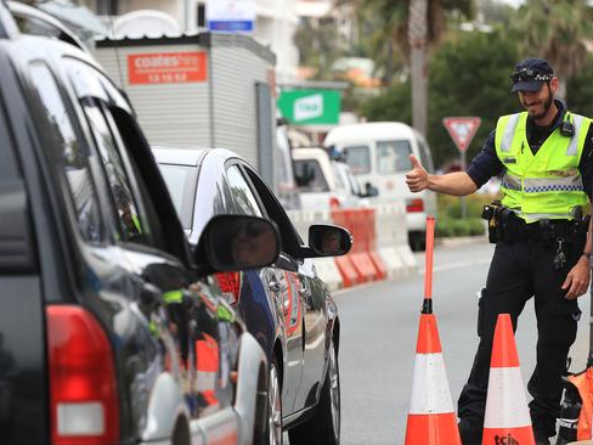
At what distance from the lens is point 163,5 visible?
71580mm

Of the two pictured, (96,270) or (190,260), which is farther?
(190,260)

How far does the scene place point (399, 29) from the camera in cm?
5324

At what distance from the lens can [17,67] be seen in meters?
3.76

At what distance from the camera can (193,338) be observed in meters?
4.42

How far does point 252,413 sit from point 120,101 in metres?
1.04

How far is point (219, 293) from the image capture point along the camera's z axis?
5.12 meters

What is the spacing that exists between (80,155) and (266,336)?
3.19m

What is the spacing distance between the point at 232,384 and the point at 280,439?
68.9 inches

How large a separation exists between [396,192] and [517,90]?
31690 millimetres

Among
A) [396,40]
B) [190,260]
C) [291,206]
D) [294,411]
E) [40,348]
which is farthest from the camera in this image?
[396,40]

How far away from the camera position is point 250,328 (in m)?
6.92

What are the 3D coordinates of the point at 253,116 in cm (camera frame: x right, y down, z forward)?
(-66, -163, 2723)

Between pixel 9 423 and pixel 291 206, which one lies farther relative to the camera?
pixel 291 206

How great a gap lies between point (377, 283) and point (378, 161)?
54.5 feet

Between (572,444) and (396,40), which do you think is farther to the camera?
(396,40)

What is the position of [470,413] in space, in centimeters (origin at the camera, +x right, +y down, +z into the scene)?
(84, 92, 849)

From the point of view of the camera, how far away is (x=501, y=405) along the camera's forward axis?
7.75 meters

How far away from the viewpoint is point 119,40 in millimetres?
25835

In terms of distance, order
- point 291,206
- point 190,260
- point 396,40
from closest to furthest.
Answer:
point 190,260 < point 291,206 < point 396,40

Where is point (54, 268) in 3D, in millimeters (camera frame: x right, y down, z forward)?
(-490, 92, 3583)

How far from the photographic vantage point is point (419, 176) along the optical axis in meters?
8.27

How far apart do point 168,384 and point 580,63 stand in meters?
62.9
